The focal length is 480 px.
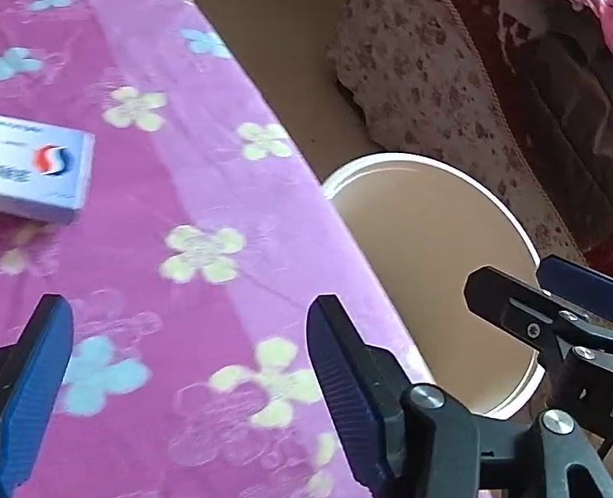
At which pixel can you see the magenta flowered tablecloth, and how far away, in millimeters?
(1, 15), 272 millimeters

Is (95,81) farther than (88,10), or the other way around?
(88,10)

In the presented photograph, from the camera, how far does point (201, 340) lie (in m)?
0.210

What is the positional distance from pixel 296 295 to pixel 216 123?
4.71 inches

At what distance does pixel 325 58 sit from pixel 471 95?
20.64 inches

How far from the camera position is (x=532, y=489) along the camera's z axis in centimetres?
6.9

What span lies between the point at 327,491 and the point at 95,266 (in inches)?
5.90

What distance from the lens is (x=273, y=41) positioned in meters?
1.106

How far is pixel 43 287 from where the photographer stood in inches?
7.59

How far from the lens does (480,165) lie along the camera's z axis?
74.7 cm

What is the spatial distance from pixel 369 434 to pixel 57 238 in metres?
0.185

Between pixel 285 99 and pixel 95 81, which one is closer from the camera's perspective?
pixel 95 81

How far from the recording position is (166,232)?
0.759ft

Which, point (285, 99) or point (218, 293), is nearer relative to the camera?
point (218, 293)

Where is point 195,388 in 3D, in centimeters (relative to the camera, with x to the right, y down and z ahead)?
(-4.5, 6.1, 19.8)

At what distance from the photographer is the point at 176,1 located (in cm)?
34.5

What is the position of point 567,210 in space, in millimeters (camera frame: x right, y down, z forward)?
(367, -38, 591)

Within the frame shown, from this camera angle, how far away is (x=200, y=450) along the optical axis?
0.607 feet

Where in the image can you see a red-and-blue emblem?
(53, 161)
